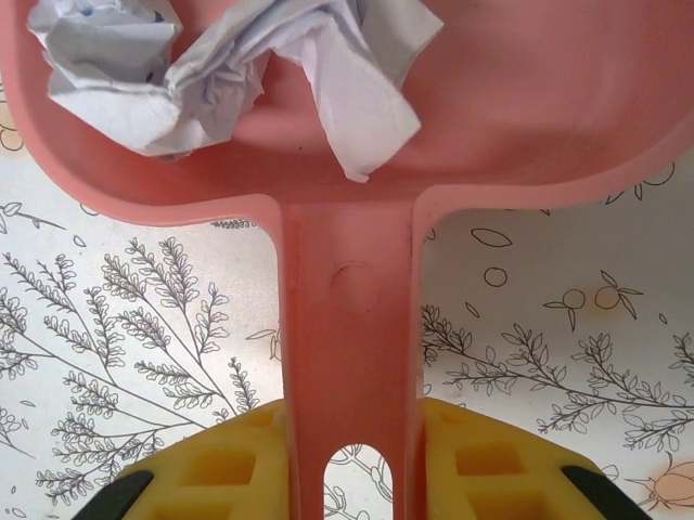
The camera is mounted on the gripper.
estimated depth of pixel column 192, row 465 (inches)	3
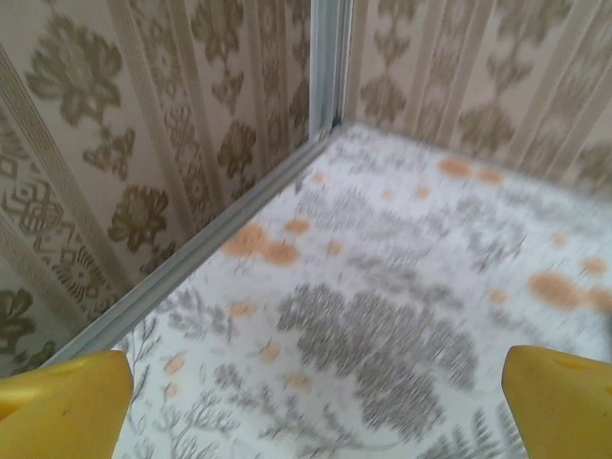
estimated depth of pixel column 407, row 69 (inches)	19
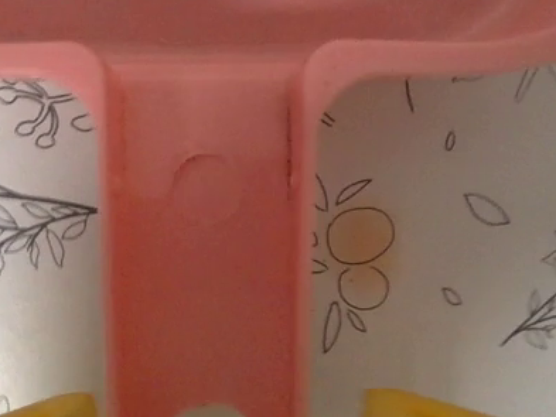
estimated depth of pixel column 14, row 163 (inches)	4
